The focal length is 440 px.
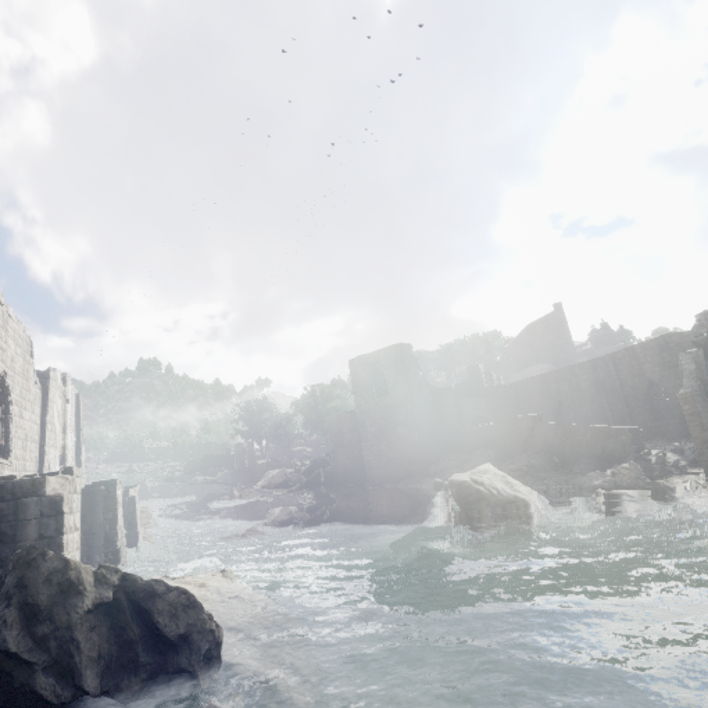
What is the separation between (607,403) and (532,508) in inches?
736

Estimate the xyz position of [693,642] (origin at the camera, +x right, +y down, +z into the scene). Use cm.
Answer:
(749, 643, 1034)

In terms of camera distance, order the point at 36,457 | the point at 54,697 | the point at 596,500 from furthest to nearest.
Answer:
the point at 596,500 → the point at 36,457 → the point at 54,697

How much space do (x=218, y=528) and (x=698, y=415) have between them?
29556mm

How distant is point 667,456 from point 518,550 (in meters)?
10.7

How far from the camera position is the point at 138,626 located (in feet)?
23.7

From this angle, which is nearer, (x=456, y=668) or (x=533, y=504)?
(x=456, y=668)

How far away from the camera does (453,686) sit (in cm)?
848

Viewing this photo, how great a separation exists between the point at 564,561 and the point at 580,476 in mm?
8454

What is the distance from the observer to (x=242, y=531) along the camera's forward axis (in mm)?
30230

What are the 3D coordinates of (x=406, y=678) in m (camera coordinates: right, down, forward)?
(1.00, 6.43, 8.82)

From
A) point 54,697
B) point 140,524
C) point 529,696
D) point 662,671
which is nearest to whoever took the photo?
point 54,697

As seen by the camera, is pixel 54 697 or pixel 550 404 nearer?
pixel 54 697

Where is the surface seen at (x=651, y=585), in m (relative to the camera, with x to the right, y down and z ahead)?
(9.00, 7.07, 14.08)

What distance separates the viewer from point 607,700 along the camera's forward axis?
807 centimetres

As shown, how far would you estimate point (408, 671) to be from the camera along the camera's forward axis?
9.17 m

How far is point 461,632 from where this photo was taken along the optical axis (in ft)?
37.7

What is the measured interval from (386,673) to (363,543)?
1636cm

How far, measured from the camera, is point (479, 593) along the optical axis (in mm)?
15098

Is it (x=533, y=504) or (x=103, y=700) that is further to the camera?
(x=533, y=504)

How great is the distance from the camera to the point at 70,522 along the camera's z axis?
11322 millimetres

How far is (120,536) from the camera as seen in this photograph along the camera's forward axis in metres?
20.0

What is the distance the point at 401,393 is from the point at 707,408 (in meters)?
20.9
